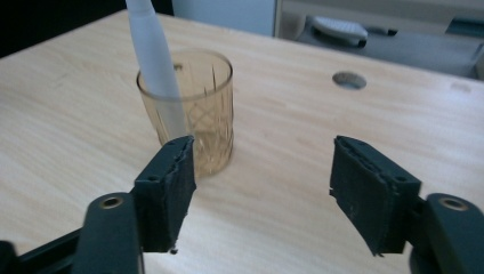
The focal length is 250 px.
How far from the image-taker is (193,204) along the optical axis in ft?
0.745

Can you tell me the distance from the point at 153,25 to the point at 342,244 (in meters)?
0.218

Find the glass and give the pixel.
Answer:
(197,108)

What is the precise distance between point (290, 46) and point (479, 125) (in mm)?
295

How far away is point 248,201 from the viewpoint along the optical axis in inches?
9.02

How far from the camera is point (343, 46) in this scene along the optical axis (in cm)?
173.9

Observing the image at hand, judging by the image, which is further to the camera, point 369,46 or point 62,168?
point 369,46

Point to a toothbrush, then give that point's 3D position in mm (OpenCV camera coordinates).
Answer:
[154,63], at (-61, -53, 175)

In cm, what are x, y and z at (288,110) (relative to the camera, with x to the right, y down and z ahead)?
(6.1, -3.6, 32.2)

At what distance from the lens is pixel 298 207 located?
0.225 metres

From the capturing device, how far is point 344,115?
0.315 m

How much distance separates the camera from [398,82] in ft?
1.200

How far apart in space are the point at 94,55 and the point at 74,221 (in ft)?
1.079

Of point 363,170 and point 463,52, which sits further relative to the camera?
point 463,52

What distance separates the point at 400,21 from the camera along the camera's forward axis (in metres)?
1.147

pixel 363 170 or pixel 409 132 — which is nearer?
pixel 363 170

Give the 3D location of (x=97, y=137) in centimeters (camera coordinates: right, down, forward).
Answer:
(-16.9, 0.0, 29.0)

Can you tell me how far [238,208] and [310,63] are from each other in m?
0.287

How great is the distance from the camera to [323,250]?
198mm
